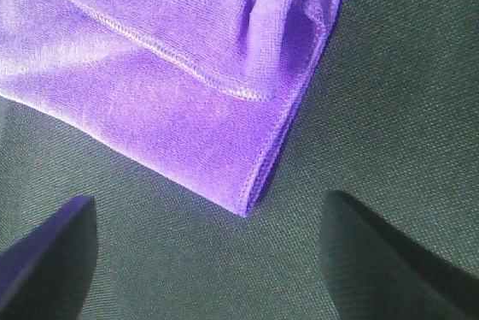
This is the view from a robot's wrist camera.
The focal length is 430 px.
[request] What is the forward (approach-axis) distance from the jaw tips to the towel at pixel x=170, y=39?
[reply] 118 millimetres
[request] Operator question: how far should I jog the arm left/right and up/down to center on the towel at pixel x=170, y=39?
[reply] left by 16 millimetres, up by 30 millimetres
